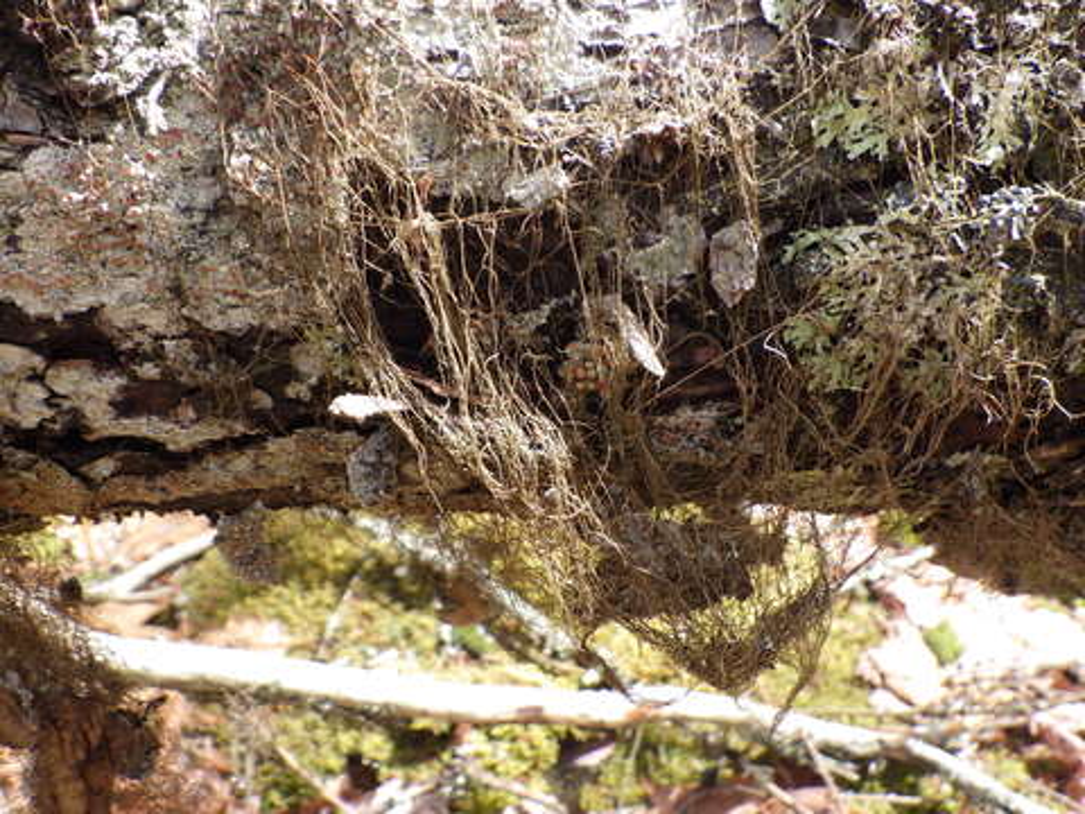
Prompt: Could you tell me how far apart the thin stick at x=148, y=570 and the dry leaf at x=365, y=405 really are, in metres? Answer in JSON.
Response: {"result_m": 0.443}

Prompt: What's the camera depth reading for the spot at pixel x=405, y=125, in metres? Answer in JSON.
Response: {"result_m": 0.543}

Prompt: The dry leaf at x=365, y=405 vs the thin stick at x=148, y=570: is the first one nearer the camera? Answer in JSON.
Response: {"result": true}

Prompt: What distance separates the spot at pixel x=134, y=362 from the camera, in metres? Answer in JSON.
Response: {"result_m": 0.560}

Prompt: Let me know the depth of the spot at pixel x=819, y=290. I need it in metres. Answer in JSON.
Response: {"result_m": 0.548}

Prompt: How far is the spot at pixel x=728, y=600 from me, looking through this camera, in metres? Answer in JSON.
Response: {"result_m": 0.593}

